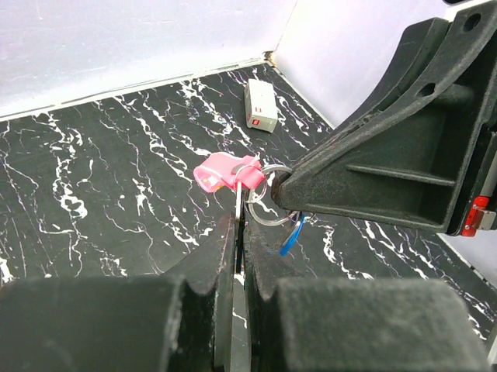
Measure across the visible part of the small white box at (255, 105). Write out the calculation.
Real span: about 6.1 cm
Endpoints: (245, 106), (275, 104)
Span in pixels = sqrt((275 - 245)^2 + (106 - 104)^2) = 30 px
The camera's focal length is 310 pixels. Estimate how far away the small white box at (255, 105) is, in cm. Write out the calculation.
Depth = focal length * real span / span in pixels = 310 * 6.1 / 30 = 63.0 cm
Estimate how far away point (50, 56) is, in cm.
45.2
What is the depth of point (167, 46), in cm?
57.4
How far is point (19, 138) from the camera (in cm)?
43.9
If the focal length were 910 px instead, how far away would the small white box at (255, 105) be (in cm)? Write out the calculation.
Depth = focal length * real span / span in pixels = 910 * 6.1 / 30 = 185.0 cm
